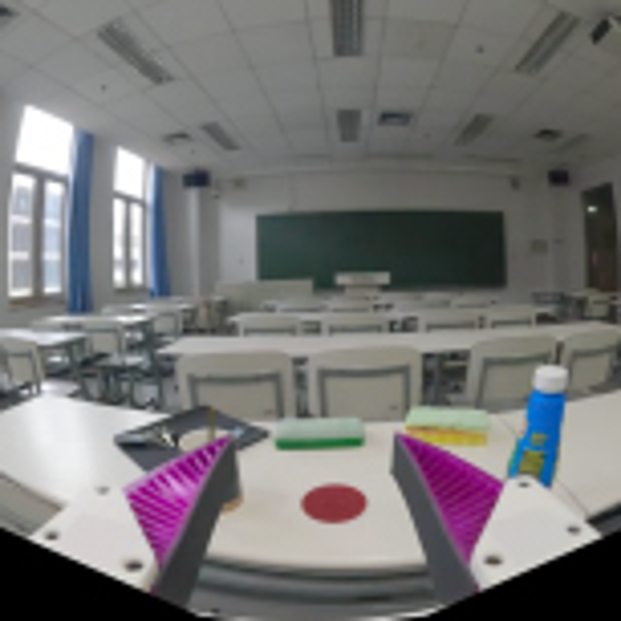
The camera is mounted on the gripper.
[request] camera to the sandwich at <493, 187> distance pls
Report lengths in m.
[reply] I can't find the sandwich in this picture.
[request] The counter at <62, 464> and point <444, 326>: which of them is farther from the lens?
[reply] Point <444, 326> sits farther back.
